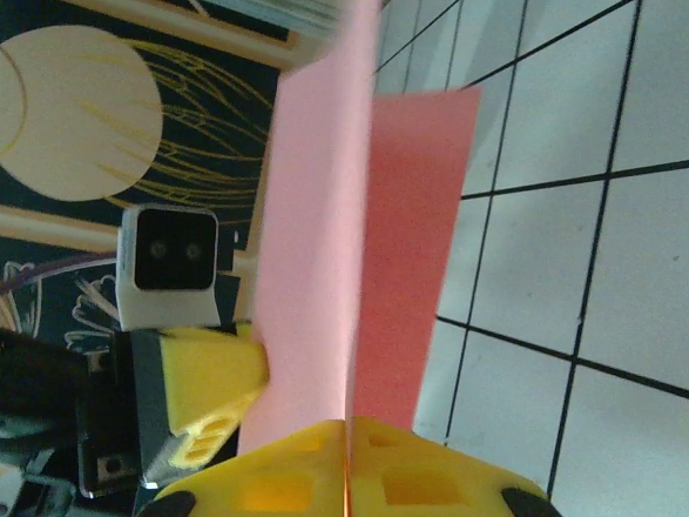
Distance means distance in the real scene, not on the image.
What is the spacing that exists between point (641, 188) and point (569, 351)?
0.299 feet

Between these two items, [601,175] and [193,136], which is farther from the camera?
[193,136]

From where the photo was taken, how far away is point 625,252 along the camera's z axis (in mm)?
234

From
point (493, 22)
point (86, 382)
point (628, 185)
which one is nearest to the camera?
point (86, 382)

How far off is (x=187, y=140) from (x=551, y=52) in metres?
0.57

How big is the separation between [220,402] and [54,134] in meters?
0.69

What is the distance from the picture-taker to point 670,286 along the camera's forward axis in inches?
8.21

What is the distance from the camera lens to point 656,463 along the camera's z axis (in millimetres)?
199

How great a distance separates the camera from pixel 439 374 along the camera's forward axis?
0.37 metres

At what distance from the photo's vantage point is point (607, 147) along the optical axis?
256mm

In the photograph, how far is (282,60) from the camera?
0.77 metres

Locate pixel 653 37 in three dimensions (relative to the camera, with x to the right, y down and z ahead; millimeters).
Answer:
(158, -114, 243)

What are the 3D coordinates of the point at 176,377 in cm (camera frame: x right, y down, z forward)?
(-5.9, 4.2, 15.9)

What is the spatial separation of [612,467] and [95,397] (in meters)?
0.24

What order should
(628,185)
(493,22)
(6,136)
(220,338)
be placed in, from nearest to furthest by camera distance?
(220,338) < (628,185) < (493,22) < (6,136)

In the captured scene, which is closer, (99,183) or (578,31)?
(578,31)

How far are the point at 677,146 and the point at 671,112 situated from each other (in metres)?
0.02

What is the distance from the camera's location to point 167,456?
163mm

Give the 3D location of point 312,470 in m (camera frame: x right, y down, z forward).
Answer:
(-0.005, 0.032, 0.068)

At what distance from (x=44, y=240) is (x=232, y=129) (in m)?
0.33

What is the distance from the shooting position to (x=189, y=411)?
0.510 ft

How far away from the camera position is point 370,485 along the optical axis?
64mm

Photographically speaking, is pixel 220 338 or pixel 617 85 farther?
pixel 617 85
